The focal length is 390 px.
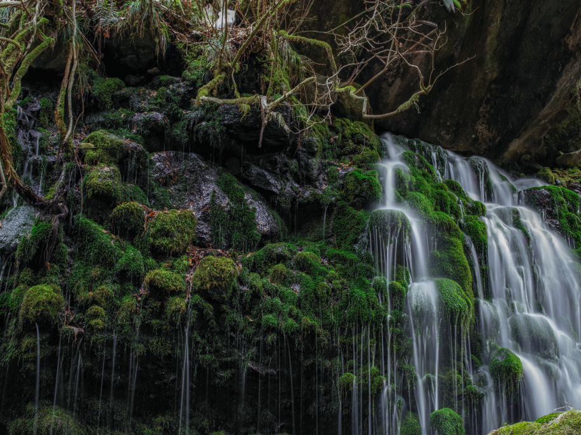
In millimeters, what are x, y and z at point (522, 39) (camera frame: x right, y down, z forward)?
(5571, -4268, 9384)

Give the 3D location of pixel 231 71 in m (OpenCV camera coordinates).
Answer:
(-1.05, -2.63, 7.08)

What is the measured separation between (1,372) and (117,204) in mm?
2346

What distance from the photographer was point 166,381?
14.8ft

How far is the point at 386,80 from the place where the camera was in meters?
9.91

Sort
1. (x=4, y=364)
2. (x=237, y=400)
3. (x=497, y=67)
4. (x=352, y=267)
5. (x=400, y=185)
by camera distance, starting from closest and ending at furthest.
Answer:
(x=4, y=364), (x=237, y=400), (x=352, y=267), (x=400, y=185), (x=497, y=67)

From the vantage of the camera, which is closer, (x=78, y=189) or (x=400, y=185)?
(x=78, y=189)

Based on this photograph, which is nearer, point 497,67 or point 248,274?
point 248,274

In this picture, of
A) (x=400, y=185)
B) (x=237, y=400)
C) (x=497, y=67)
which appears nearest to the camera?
(x=237, y=400)

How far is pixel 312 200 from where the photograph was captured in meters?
6.93

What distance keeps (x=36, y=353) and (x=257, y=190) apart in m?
4.03

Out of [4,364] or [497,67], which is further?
[497,67]

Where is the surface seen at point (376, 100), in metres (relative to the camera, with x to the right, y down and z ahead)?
(2.23, -3.01, 10.14)

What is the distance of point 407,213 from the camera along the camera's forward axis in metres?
6.53

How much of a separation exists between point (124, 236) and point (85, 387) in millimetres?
1877

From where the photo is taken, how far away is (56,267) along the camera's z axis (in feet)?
15.1

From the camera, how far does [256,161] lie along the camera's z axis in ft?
23.5

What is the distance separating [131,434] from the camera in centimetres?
431

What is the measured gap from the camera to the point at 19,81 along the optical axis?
18.5ft

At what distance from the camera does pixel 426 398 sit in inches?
193

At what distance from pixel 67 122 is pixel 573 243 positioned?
9810 millimetres

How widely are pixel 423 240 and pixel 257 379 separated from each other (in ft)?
10.8

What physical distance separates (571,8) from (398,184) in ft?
20.5
